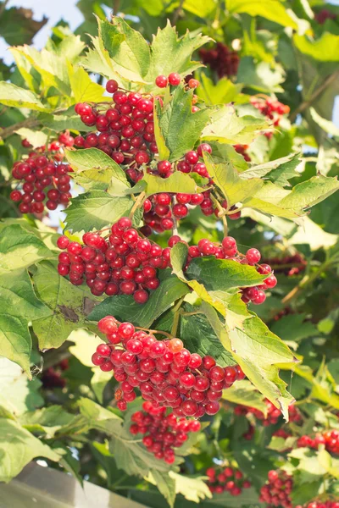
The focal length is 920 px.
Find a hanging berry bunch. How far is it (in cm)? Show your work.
Pixel: (161, 370)
Edge pixels: (100, 345), (220, 395)
Size in pixels = √((220 − 100)² + (395 − 345)²) = 130 px
Physical size ≈ 7.2 cm
Distance = focal length × physical size ÷ size in pixels = 920 × 7.2 ÷ 130 = 51.0 cm
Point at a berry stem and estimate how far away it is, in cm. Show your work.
Pixel: (176, 317)
Edge pixels: (173, 336), (182, 296)
Size in pixels = √((182 − 173)² + (336 − 296)²) = 41 px
Physical size ≈ 2.4 cm
Distance = focal length × physical size ÷ size in pixels = 920 × 2.4 ÷ 41 = 53.9 cm
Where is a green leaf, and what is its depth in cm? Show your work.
Pixel: (257, 356)
Edge pixels: (206, 303), (292, 400)
Size in pixels = √((292 − 206)² + (400 − 303)²) = 130 px
Physical size ≈ 6.9 cm
Distance = focal length × physical size ÷ size in pixels = 920 × 6.9 ÷ 130 = 48.8 cm
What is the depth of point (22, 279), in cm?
55.6
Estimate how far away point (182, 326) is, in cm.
53.9
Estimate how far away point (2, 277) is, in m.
0.557
